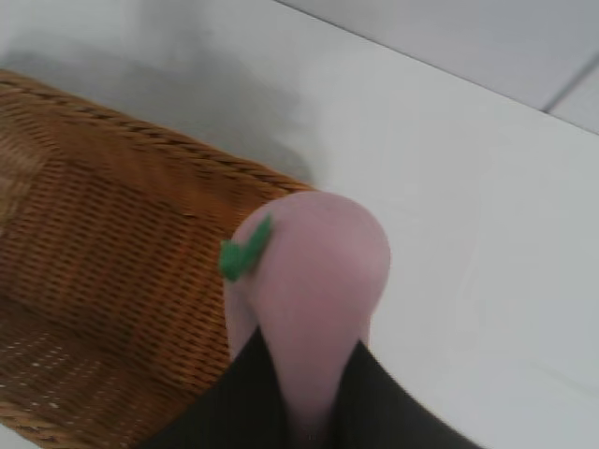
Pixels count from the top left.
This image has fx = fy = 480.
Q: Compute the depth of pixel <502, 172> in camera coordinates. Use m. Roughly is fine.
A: 0.29 m.
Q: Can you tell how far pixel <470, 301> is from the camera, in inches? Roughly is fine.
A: Close to 11 in.
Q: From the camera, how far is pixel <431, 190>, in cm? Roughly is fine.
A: About 29 cm.
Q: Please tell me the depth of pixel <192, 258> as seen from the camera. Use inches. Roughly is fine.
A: The depth is 11 in.
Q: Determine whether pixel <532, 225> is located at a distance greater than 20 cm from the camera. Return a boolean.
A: True
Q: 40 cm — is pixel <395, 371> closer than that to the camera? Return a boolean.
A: True
